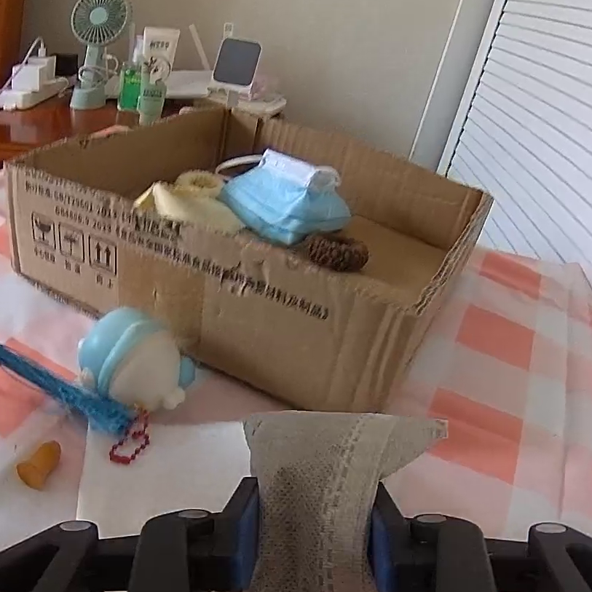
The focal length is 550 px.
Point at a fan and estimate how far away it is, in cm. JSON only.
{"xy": [99, 17], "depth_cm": 70.1}
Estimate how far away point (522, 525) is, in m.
0.24
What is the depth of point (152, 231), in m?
0.25
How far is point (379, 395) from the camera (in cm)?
24.5
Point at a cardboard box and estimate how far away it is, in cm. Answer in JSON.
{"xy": [322, 338], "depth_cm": 24.1}
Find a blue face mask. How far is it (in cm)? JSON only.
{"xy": [285, 201], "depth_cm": 36.3}
